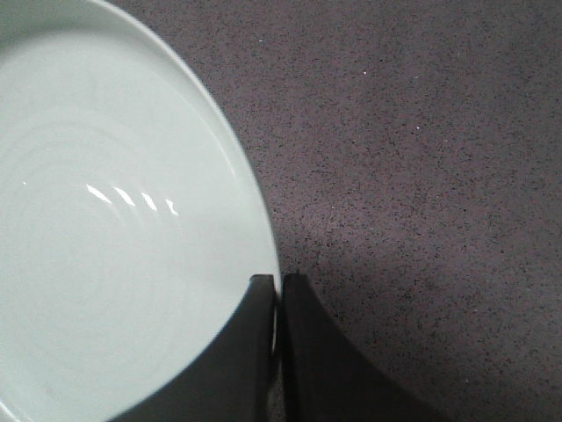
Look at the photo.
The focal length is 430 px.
I'm checking: the spot at (x=258, y=18) further than 0.92 meters from the camera? Yes or no?
No.
I'm checking: the plate at (x=115, y=247) further than 0.3 meters from the camera? Yes or no?
No.
I'm checking: the spot at (x=529, y=78) further than 0.2 meters from the camera? Yes or no?
Yes.
